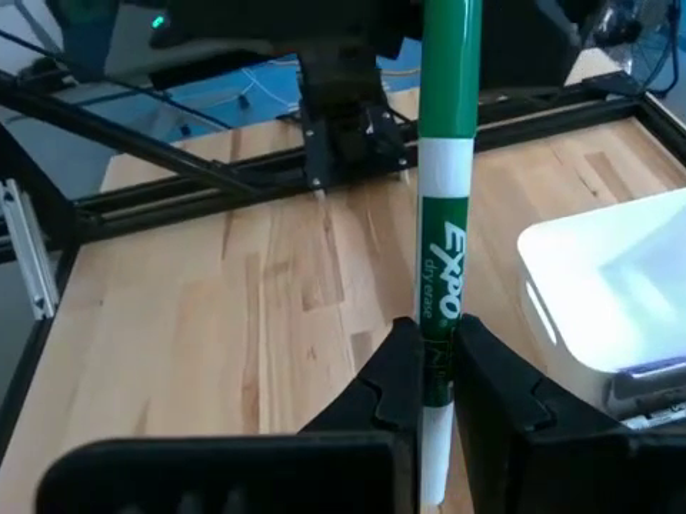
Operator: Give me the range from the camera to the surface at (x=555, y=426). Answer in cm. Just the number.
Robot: 5.6
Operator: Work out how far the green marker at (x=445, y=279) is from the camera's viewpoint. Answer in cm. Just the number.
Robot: 9.4
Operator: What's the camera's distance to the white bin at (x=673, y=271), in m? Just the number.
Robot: 0.400
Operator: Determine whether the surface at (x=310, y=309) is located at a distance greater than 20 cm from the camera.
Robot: yep
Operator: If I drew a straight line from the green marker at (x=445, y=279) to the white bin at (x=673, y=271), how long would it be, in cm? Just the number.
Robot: 42.1
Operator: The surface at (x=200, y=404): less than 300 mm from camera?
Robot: nope
